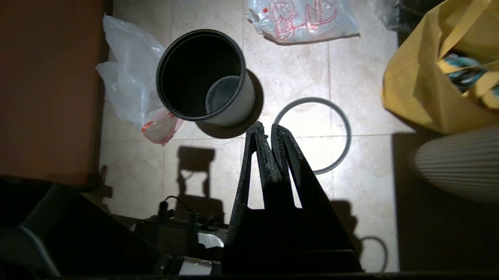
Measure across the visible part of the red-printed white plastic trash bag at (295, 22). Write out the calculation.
Real size ≈ 34.7 cm
Edges: (251, 22), (356, 22)
Size in the image = 356 − 251 = 105 px
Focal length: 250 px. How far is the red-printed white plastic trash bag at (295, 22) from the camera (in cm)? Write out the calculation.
Depth = focal length × real size ÷ size in the image = 250 × 34.7 ÷ 105 = 82.6 cm
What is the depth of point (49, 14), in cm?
84.3
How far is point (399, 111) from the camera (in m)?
0.72
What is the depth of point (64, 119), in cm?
88.5
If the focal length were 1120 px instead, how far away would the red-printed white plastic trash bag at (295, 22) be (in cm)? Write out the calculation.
Depth = focal length × real size ÷ size in the image = 1120 × 34.7 ÷ 105 = 370.1 cm
